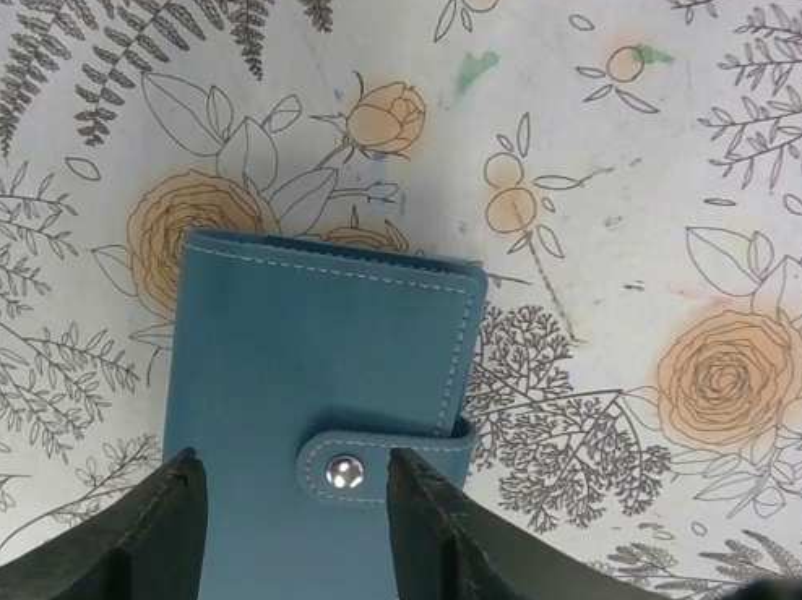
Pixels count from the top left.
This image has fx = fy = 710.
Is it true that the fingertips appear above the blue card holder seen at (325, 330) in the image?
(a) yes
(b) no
(b) no
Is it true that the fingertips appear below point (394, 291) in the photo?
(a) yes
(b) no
(a) yes
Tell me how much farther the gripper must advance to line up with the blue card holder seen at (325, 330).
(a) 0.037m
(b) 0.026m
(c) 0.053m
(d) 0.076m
(a) 0.037m
